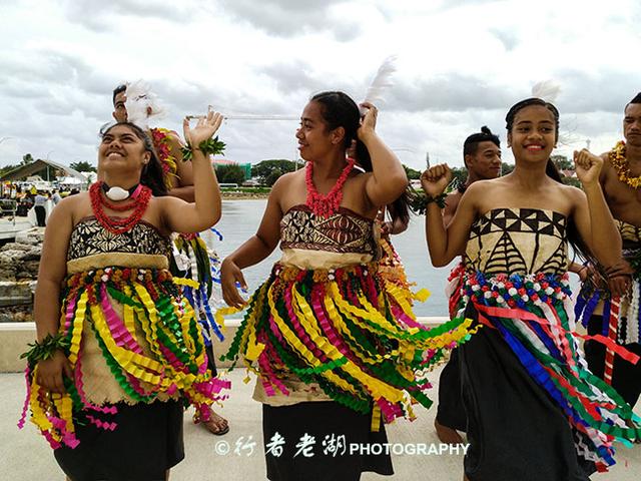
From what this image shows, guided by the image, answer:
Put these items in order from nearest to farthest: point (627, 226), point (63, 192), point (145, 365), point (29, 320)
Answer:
point (145, 365), point (627, 226), point (29, 320), point (63, 192)

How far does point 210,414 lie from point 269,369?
1192mm

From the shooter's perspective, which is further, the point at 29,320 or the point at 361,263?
the point at 29,320

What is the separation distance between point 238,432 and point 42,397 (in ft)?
4.39

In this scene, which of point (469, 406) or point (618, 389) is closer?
point (469, 406)

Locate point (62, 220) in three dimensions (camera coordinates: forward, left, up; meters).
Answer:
(2.21, 0.99, 0.07)

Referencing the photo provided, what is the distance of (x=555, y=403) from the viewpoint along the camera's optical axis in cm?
226

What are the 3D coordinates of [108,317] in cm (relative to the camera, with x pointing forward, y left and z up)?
(213, 78, -28)

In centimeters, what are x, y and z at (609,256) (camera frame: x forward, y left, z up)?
(241, -121, -6)

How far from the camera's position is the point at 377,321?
2.17 meters

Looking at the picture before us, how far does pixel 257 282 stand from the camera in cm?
780

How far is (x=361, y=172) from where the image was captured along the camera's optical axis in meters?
2.37

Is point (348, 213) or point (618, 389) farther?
point (618, 389)

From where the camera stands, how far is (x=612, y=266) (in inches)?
99.0

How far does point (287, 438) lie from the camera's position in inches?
89.2

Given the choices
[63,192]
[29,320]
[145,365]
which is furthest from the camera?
[63,192]

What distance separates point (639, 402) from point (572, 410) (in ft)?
5.81

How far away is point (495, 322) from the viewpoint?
2.37 m

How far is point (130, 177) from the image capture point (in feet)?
7.62

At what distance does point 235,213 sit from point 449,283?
20053 millimetres

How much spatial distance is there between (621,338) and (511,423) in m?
1.21

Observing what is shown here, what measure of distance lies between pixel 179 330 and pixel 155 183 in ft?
2.19

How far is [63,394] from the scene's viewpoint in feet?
6.87
